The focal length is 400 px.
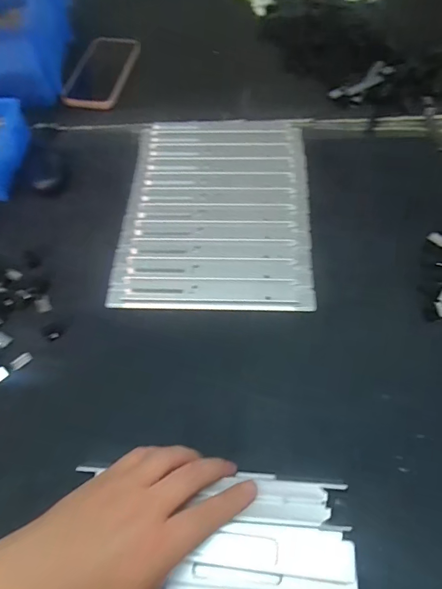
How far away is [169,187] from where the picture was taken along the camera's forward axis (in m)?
0.495

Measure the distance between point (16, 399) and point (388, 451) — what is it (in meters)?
0.347

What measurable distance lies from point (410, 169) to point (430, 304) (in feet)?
0.683

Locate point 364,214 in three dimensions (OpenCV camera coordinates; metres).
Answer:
(0.171, -0.095, 0.473)

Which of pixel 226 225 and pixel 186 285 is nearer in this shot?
pixel 186 285

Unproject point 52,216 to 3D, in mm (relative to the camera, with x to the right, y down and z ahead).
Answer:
(-206, -95, 485)

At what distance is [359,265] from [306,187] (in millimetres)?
125

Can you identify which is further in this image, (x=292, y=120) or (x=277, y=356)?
(x=292, y=120)

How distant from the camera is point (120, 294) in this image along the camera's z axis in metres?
0.424

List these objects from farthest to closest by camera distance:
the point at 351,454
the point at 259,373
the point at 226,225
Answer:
the point at 226,225 → the point at 259,373 → the point at 351,454

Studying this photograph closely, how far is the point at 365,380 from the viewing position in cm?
36.5

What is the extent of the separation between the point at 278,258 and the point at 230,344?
11.2cm

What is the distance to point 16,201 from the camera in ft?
1.655

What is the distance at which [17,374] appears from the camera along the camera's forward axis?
39.1 centimetres

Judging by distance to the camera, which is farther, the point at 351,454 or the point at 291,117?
the point at 291,117

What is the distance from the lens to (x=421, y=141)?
53.3cm

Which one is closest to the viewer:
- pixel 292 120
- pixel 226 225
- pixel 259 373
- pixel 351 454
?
pixel 351 454

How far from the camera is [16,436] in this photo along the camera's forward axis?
1.228 ft

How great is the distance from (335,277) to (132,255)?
0.225 m

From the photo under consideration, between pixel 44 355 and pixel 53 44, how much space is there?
0.486 metres

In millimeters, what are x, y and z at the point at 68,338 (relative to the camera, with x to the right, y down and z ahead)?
(-157, 45, 409)

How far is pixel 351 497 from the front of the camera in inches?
12.84

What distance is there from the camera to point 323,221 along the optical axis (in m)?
0.470
